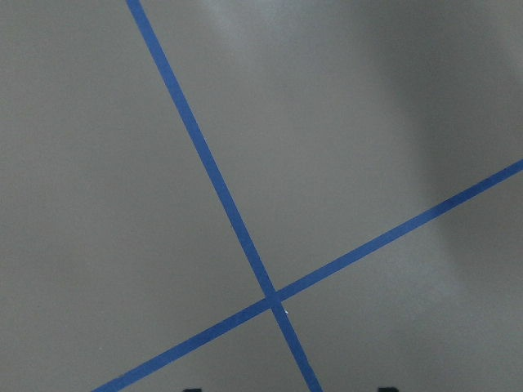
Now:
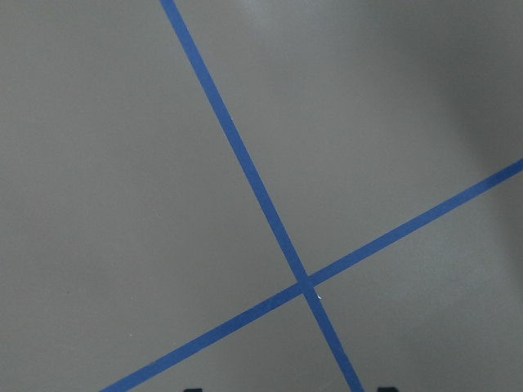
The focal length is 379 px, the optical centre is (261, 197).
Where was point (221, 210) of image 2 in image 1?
[193, 227]
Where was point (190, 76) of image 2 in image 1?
[166, 98]
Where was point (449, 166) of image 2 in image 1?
[412, 187]
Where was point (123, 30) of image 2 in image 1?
[101, 52]
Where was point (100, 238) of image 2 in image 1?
[73, 253]
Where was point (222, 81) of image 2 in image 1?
[197, 103]
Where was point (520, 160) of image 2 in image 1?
[479, 183]
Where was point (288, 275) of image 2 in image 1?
[257, 290]
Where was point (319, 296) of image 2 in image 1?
[286, 311]
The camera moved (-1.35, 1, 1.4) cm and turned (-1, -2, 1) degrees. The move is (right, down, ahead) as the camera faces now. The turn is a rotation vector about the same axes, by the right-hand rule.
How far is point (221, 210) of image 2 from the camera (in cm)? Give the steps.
In image 1: (193, 227)
Lens distortion: small
Without the rotation = (193, 227) rotated by (1, 2, -1) degrees = (207, 221)
Shift in x = 207 − 221 = -14 px
Pixels from centre = 207 − 261 = -54 px
Depth = (focal length × move right − pixels from centre × move ahead) ÷ shift = (379 × (-1.35) − (-54) × 1.4) ÷ (-14) = (-511.65 − (-75.6)) ÷ (-14) = -436.05 ÷ (-14) = 31.1 cm
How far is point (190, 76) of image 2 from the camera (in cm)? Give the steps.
In image 1: (166, 98)
Lens distortion: small
Without the rotation = (166, 98) rotated by (1, 2, -1) degrees = (178, 93)
Shift in y = 93 − 76 = 17 px
Pixels from centre = 93 − 197 = -104 px
Depth = (focal length × move down − pixels from centre × move ahead) ÷ shift = (379 × 1 − (-104) × 1.4) ÷ 17 = (379 − (-145.6)) ÷ 17 = 524.6 ÷ 17 = 30.9 cm
